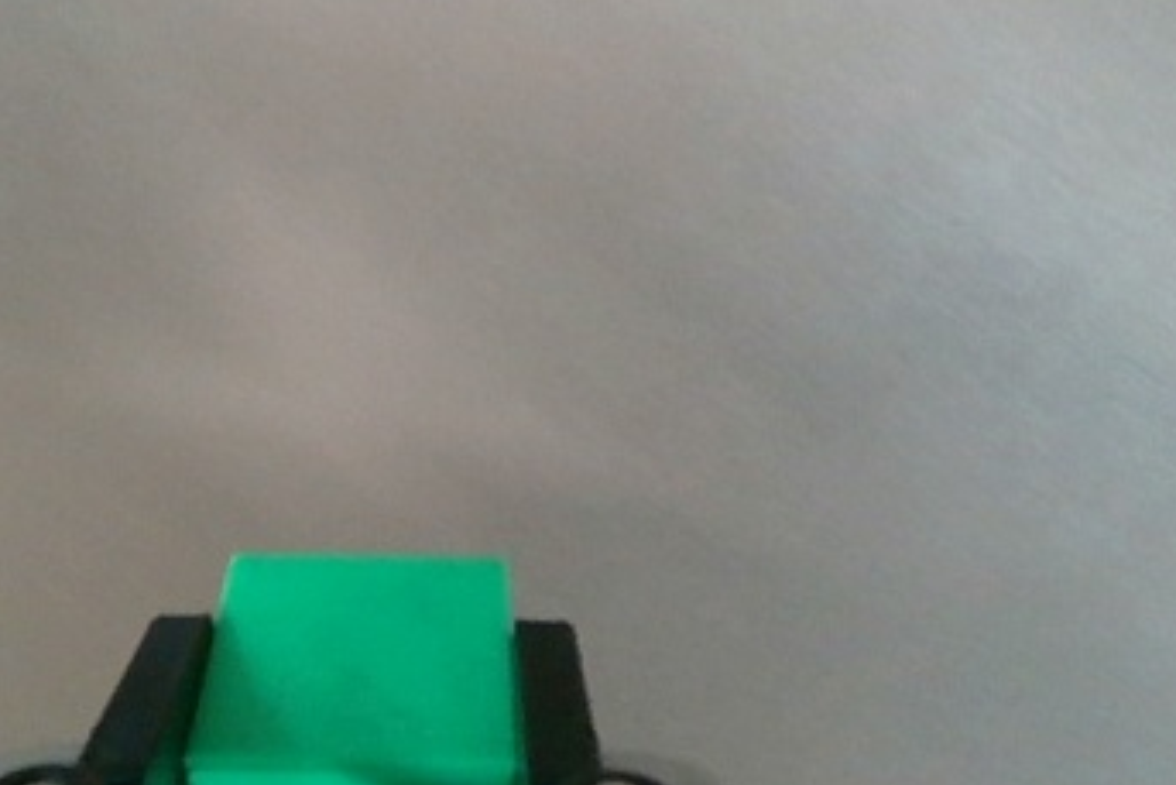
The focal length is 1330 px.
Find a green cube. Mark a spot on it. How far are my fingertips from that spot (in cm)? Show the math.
Where the fingertips would meet: pixel (359, 753), depth ≈ 16.4 cm
Green cube: pixel (354, 769), depth ≈ 12.9 cm
Forward = object depth − fingertip depth = 12.9 − 16.4 = -3.5 cm
Right of the fingertips ≈ 0.2 cm
Down from the fingertips ≈ -1.2 cm
Distance = √(forward² + right² + down²) = √((-3.5)² + 0.2² + (-1.2)²) = 3.7 cm
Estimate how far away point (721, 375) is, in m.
0.25
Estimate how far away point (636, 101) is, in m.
0.24
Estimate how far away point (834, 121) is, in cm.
23.7
